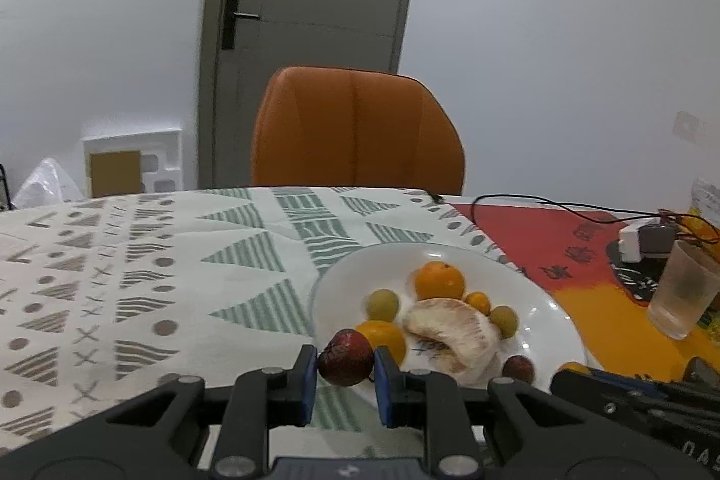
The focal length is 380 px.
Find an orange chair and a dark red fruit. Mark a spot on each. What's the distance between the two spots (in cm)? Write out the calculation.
Orange chair: pixel (356, 132), depth ≈ 78.0 cm
Dark red fruit: pixel (344, 357), depth ≈ 13.9 cm
Gap across the image ≈ 31.6 cm
Depth gap = 78.0 - 13.9 = 64.1 cm
Straight-line distance = √(gap across the image² + depth gap²) = √(31.6² + 64.1²) = 71.5 cm
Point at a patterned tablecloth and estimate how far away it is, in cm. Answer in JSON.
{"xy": [95, 281], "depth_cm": 28.7}
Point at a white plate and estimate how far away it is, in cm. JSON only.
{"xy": [546, 317], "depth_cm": 28.6}
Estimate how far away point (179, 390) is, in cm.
8.7
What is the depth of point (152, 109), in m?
1.368
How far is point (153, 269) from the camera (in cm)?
31.3
